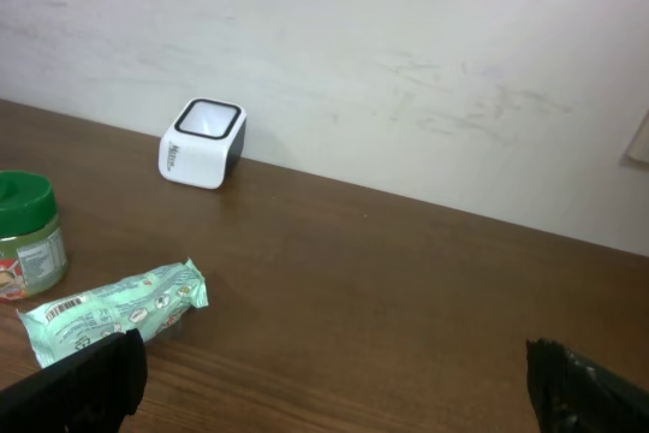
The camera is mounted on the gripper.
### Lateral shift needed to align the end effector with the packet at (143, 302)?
137 mm to the left, approximately.

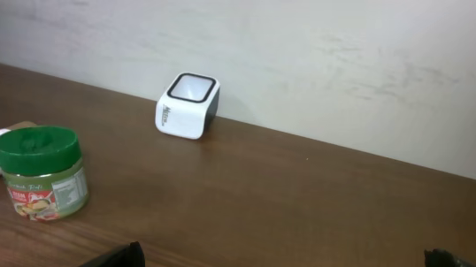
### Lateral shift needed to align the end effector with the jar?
230 mm to the left, approximately.

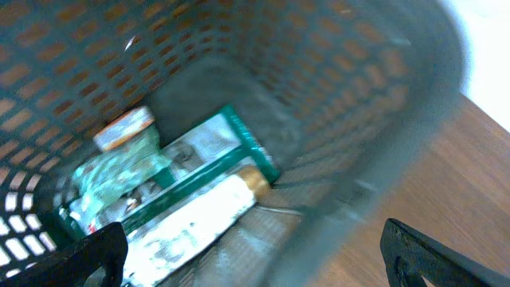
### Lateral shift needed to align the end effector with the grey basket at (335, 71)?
90 mm to the right, approximately.

